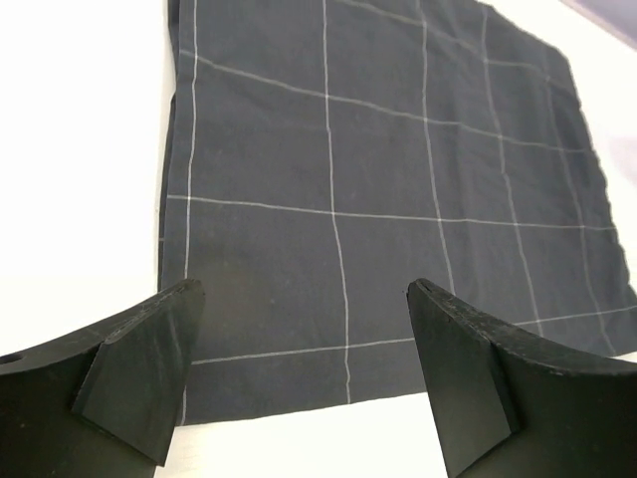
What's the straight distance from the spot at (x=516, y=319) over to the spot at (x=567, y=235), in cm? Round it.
13 centimetres
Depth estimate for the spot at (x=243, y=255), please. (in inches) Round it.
9 inches
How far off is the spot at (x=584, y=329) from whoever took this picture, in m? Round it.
0.36 metres
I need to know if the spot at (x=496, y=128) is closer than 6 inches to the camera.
no
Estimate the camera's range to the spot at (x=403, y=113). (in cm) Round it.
32 centimetres
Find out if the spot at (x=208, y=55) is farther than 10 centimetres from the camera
yes
